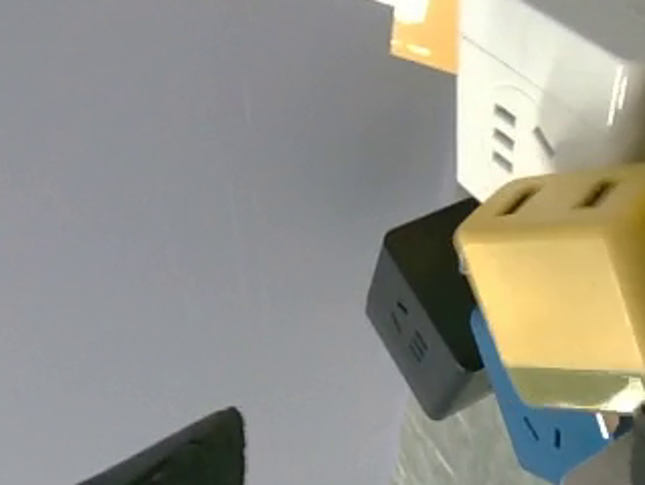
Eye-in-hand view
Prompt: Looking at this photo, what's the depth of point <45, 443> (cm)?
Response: approx. 36 cm

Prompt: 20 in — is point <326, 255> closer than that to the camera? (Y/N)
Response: Y

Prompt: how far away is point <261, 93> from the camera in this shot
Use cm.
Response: approx. 26 cm

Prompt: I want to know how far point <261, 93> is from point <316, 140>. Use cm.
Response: approx. 3 cm

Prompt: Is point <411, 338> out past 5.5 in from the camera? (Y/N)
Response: Y

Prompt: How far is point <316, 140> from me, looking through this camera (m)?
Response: approx. 0.29 m

